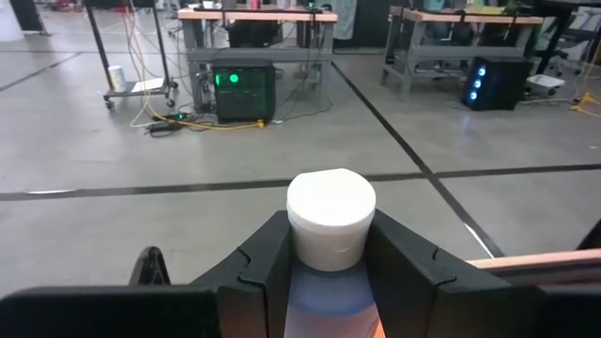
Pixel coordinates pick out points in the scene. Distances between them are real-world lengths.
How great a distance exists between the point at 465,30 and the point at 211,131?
2.75 meters

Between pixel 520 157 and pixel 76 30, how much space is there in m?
6.64

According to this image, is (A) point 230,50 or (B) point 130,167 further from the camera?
(A) point 230,50

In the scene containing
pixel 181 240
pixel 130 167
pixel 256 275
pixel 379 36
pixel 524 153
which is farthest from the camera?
pixel 379 36

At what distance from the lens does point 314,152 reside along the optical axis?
7.519 ft

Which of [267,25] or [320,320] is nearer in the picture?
[320,320]

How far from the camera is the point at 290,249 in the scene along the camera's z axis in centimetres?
9.4

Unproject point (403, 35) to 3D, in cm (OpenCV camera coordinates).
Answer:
(114.1, -154.5, 341.5)

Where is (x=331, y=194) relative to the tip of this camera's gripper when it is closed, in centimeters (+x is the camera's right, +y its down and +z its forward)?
(-0.1, -1.2, -1.6)

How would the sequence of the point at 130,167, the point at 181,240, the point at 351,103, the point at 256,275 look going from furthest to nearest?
1. the point at 351,103
2. the point at 130,167
3. the point at 181,240
4. the point at 256,275

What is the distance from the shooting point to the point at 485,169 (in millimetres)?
2192

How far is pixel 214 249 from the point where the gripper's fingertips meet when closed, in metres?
1.46

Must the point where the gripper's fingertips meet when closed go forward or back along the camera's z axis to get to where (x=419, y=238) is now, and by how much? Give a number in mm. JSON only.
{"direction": "back", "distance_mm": 28}

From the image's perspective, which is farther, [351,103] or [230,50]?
[351,103]

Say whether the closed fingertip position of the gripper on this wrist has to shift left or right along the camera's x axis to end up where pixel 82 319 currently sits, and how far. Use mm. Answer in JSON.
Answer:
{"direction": "left", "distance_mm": 36}

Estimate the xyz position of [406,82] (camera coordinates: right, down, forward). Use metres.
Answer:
(1.126, -0.974, 3.286)

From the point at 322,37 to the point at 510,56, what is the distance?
1986 mm

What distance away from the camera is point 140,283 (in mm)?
262

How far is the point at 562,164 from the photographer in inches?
89.79

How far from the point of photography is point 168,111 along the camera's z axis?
2.78 meters

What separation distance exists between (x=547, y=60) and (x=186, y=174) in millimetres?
4290

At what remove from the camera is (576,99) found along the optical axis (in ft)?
11.32

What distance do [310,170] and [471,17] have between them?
218.5 centimetres

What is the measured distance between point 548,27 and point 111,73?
4.68m

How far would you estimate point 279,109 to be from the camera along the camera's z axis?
2980 millimetres

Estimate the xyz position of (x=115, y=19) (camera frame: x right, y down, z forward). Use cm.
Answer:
(-289.2, -236.0, 464.8)

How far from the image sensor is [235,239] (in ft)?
4.97
